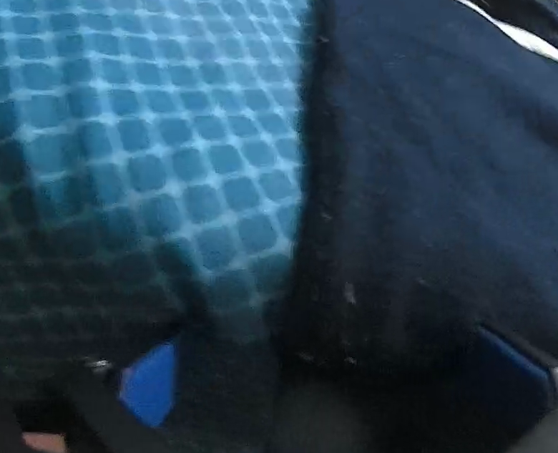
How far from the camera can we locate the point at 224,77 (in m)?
0.170

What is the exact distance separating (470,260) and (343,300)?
4.7cm

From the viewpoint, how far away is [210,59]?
0.561 ft

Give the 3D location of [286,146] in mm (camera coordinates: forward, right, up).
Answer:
(166, 2, 25)

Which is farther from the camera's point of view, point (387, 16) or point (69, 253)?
point (387, 16)

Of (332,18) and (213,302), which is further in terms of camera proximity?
(332,18)

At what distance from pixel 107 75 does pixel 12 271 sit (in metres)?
0.061

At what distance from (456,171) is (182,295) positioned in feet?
0.354

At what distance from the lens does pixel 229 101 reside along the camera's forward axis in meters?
0.165

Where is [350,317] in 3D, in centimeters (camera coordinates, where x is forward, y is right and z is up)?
(14.2, 1.9, -2.5)

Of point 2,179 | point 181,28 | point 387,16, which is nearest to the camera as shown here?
point 2,179

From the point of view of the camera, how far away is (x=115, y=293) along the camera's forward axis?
0.138 meters

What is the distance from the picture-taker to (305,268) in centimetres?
14.6

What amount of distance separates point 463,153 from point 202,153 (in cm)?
10.4

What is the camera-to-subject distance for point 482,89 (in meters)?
0.233

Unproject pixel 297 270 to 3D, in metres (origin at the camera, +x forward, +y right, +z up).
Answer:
(0.147, 0.005, -0.012)

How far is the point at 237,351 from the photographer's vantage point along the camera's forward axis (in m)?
0.142

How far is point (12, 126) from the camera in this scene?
0.123 metres

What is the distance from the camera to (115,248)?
13.2 centimetres

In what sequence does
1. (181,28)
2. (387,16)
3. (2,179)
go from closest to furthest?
(2,179), (181,28), (387,16)

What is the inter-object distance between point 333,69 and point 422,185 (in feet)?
0.189

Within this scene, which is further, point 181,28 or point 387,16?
point 387,16

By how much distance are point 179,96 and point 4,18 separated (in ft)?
0.196
